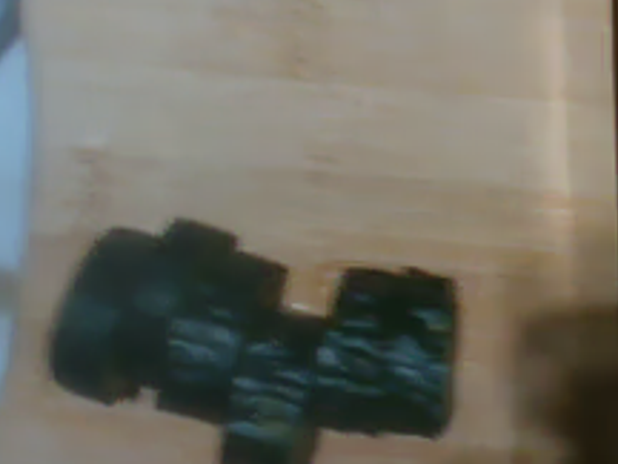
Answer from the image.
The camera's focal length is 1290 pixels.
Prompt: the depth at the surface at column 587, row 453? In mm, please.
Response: Roughly 290 millimetres.

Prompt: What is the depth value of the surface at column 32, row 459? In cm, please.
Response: About 30.5 centimetres from the camera.

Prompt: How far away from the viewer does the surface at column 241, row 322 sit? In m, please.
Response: Approximately 0.265 metres.

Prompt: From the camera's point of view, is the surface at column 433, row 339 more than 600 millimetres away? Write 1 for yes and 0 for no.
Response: 0

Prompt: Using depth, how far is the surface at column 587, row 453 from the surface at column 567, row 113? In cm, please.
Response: ~7.7 centimetres

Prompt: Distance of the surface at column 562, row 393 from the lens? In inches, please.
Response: Depth: 11.4 inches.

